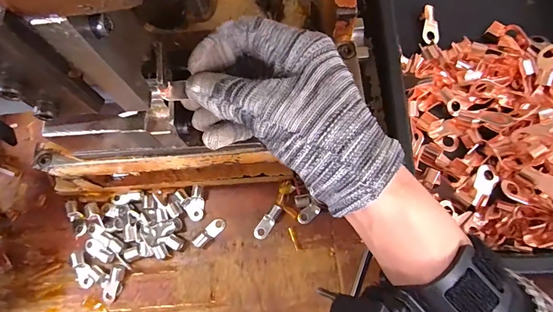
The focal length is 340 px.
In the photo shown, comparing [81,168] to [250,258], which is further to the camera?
[250,258]

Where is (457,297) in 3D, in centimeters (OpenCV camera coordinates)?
(8.6, 6.7, 16.0)

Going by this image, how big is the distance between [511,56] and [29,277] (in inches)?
19.19

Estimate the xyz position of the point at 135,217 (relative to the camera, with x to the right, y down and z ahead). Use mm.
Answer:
(-124, 54, 297)

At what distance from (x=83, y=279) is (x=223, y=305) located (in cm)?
12.5

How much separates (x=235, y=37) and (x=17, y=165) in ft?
0.920

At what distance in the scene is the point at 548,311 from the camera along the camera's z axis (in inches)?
6.70

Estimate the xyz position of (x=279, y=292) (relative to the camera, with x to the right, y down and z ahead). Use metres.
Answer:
(0.002, 0.115, 0.284)

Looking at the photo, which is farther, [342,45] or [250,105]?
[342,45]

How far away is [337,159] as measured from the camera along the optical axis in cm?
15.7

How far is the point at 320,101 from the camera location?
161mm

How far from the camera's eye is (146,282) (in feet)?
0.961

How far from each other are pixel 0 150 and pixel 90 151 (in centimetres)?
19.6

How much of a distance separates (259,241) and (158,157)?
4.57 inches

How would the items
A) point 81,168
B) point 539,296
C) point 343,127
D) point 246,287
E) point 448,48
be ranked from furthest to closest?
point 448,48
point 246,287
point 81,168
point 539,296
point 343,127

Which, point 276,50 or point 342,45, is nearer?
point 276,50

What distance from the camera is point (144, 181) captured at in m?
0.308

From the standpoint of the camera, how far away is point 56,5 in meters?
0.107

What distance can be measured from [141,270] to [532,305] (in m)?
0.279

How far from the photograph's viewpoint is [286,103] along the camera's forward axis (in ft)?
0.528

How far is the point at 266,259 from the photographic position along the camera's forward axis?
0.292 meters

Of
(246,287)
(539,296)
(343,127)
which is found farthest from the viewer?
(246,287)

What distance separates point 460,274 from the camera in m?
0.161
